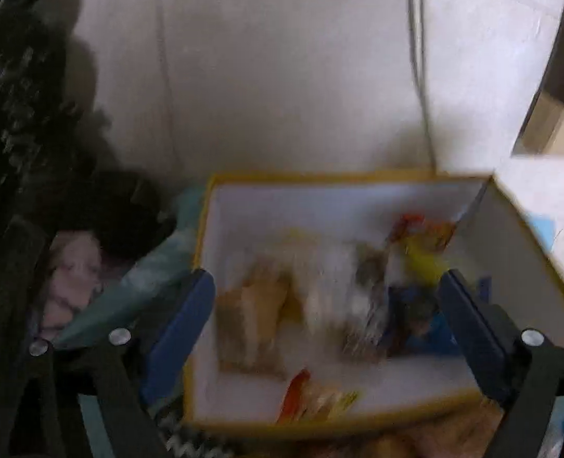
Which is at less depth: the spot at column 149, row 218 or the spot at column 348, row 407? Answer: the spot at column 348, row 407
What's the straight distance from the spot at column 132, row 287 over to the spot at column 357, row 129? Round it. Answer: 31 centimeters
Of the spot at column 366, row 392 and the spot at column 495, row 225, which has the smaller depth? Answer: the spot at column 366, row 392
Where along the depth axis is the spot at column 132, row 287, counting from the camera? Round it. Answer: 31 centimeters
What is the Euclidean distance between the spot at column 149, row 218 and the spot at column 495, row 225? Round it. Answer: 40 centimeters
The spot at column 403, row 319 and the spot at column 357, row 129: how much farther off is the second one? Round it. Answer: 5 centimeters
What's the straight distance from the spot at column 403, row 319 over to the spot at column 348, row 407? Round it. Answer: 11 centimeters
